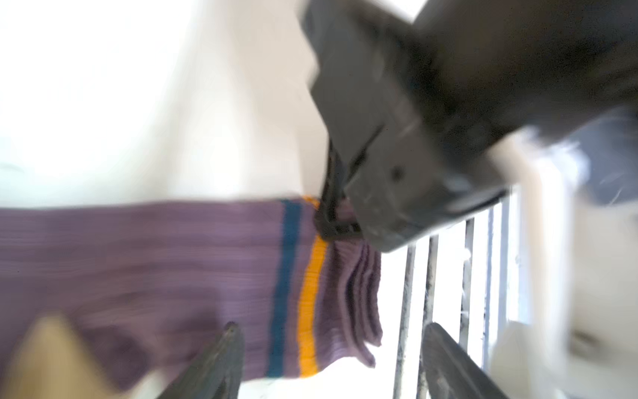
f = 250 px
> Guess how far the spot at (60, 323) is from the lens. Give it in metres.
Depth: 0.125 m.
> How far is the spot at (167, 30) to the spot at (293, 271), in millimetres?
They're about 161 mm apart.
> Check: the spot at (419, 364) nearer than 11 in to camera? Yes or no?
yes
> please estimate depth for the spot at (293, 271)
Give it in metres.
0.153 m from the camera.
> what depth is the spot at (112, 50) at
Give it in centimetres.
Its depth is about 15.5 cm.
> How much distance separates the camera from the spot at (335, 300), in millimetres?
The depth is 155 mm.
